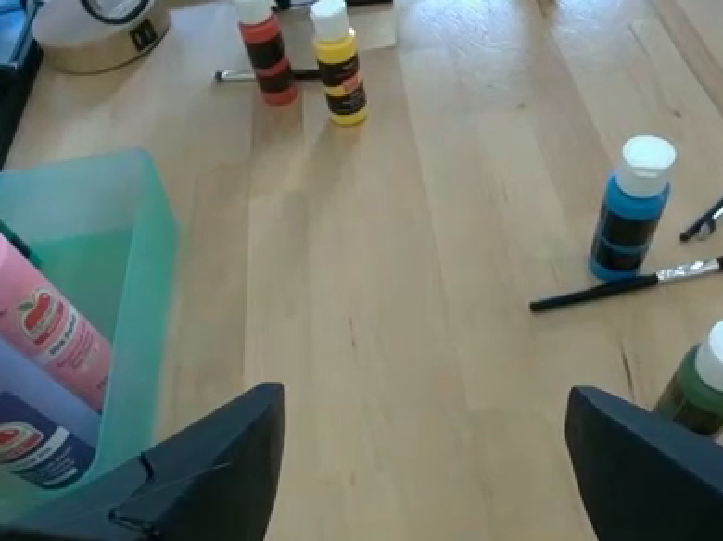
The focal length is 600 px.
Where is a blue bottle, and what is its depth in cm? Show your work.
Location: (633, 204)
Endpoints: (604, 200), (658, 218)
Size in the image = √((658 − 604)² + (218 − 200)²) = 57 px
Physical size ≈ 3.2 cm
Distance from the camera = focal length × physical size / size in the image = 600 × 3.2 / 57 = 33.7 cm
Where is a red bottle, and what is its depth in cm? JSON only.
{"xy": [254, 2], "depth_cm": 47.2}
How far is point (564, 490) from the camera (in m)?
0.33
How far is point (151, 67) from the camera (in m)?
0.61
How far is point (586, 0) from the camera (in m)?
0.57
